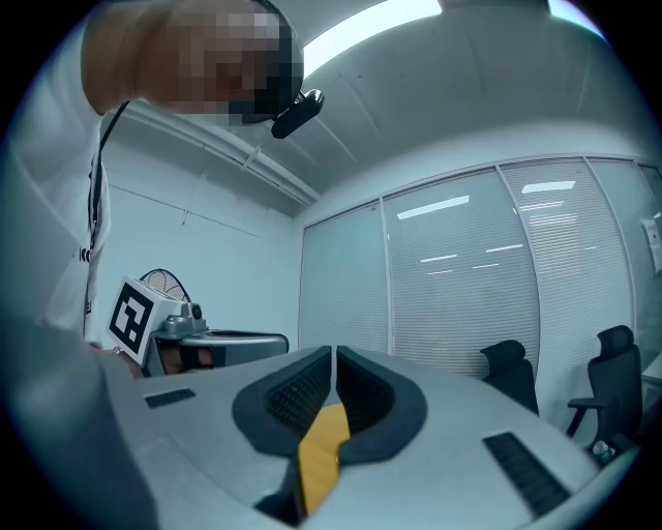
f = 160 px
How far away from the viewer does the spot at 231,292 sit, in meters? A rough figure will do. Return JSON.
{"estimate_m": 1.45}
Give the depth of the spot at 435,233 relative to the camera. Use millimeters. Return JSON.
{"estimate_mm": 1066}
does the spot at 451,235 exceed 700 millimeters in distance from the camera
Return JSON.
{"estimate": true}
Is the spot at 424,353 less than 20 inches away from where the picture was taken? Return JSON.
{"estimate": false}
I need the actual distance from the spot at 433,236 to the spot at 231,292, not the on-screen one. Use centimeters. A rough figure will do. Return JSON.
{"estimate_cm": 195}
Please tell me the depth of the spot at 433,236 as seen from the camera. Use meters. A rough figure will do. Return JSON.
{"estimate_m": 1.07}
